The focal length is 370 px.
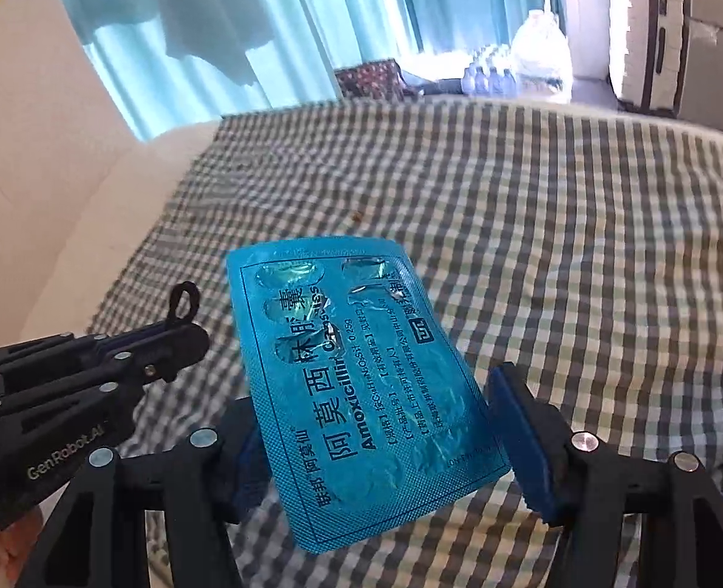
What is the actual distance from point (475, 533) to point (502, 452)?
14.4cm

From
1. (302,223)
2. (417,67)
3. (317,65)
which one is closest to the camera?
(302,223)

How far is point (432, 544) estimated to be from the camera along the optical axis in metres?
0.199

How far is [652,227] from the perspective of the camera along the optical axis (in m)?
0.245

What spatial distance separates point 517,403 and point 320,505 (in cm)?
5.5

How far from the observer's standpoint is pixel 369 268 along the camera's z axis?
127 millimetres

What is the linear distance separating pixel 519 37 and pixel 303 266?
1.526 metres

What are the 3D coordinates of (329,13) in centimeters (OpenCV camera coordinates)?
(-16.7, -120.4, 129.3)

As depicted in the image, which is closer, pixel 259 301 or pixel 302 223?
pixel 259 301

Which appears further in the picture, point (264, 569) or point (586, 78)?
point (586, 78)

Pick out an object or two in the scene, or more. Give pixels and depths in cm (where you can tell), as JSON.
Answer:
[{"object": "blue amoxicillin blister pack", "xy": [359, 396], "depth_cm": 9.9}, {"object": "checked cloth", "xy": [577, 226], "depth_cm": 27.7}, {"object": "hair tie", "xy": [183, 299]}]

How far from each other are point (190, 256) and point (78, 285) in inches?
10.93

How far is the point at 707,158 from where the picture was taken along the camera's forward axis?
0.757 feet

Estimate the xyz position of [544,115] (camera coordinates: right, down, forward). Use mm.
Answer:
(193, -189, 332)

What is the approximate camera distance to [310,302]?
0.113 meters

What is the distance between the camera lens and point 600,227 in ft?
0.875

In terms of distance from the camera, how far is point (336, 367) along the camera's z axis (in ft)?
0.337

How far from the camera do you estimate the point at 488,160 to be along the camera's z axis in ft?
1.142
